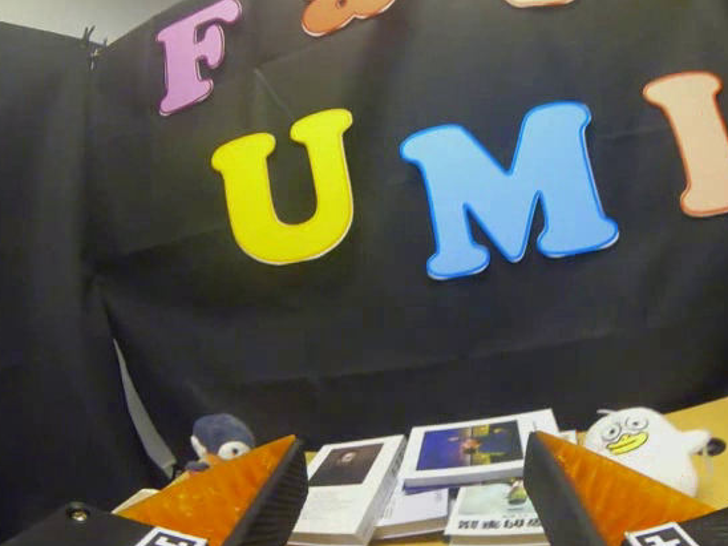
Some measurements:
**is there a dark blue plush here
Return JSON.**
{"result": true}

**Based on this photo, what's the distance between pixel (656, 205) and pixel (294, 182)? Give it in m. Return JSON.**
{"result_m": 0.692}

